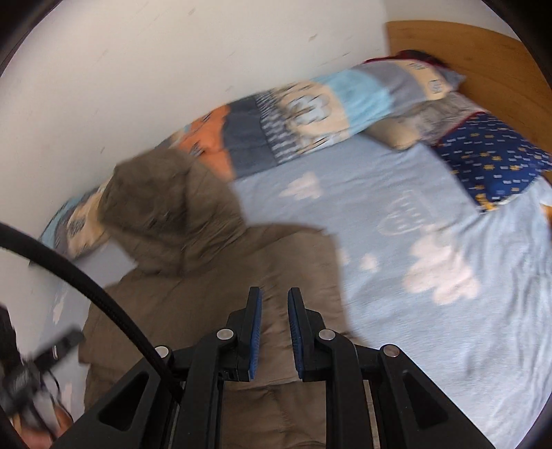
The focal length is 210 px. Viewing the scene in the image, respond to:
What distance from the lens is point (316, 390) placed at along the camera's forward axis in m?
0.148

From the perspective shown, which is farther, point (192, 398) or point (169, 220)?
point (169, 220)

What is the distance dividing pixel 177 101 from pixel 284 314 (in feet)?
3.149

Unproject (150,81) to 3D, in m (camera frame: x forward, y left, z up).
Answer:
(0.621, 0.530, 0.678)

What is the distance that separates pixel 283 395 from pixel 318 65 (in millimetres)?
1077

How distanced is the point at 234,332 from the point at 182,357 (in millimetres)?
23

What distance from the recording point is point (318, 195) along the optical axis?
44.1 centimetres

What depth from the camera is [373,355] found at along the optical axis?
67 mm

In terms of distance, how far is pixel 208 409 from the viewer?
40 millimetres

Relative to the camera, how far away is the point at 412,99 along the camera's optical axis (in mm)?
350

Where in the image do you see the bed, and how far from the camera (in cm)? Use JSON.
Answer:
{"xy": [397, 242], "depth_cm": 30.7}

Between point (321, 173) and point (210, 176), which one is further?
point (321, 173)

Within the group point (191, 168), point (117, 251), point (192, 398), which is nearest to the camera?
point (192, 398)

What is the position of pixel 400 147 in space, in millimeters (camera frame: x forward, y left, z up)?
(429, -322, 224)

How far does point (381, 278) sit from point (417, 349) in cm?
12.2

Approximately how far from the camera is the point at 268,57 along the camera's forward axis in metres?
0.657

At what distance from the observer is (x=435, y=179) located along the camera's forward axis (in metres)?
0.357

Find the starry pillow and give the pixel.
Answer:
(493, 162)

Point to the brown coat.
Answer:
[214,311]

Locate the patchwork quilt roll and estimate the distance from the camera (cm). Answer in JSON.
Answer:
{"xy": [311, 117], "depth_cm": 43.0}

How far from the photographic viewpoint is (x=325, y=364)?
0.064 metres
